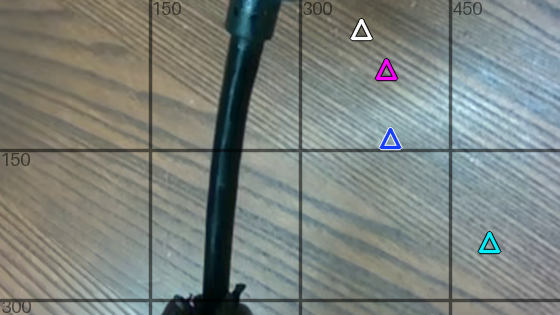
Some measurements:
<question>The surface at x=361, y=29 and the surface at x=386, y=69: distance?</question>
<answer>That's roughly 24 mm.</answer>
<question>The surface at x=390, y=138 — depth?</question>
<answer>261 mm, roughly.</answer>
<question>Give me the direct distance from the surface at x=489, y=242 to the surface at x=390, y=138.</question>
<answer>It's about 65 mm.</answer>
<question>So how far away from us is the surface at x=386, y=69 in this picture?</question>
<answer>Maybe 261 mm.</answer>
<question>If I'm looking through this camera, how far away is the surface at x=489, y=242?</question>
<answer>It's roughly 253 mm from the lens.</answer>
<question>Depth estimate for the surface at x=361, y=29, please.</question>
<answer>That's 264 mm.</answer>
